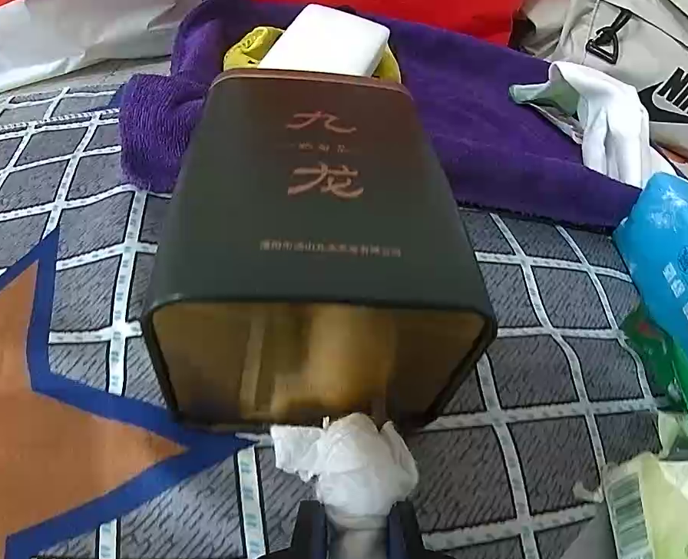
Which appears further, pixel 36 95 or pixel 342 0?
pixel 342 0

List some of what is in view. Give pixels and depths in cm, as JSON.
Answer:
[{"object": "grey checked bedspread", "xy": [0, 170], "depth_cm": 20.3}, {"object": "dark green rectangular tin", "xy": [311, 201], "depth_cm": 11.2}, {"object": "crumpled white paper tissue", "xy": [358, 476], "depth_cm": 10.7}]

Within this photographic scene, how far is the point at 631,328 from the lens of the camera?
17.5 centimetres

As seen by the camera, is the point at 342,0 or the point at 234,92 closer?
the point at 234,92

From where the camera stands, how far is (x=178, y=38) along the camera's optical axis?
0.264 meters

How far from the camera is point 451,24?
354mm

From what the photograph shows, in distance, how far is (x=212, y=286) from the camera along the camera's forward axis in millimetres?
92

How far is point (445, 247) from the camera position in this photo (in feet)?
0.361

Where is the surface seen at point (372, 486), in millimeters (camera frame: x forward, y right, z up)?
(105, 7, -49)

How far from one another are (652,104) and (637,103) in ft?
0.620

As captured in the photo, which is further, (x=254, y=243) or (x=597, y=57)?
(x=597, y=57)

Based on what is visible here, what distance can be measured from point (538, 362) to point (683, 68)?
416 millimetres

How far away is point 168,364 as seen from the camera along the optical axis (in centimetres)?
10.6

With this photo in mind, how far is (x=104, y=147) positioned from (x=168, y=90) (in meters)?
0.066

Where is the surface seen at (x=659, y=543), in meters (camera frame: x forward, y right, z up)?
(0.102, 0.096, -0.072)

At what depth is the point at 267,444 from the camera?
13.1 centimetres

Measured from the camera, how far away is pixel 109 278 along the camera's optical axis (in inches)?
6.32

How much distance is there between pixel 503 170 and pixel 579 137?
0.544 ft
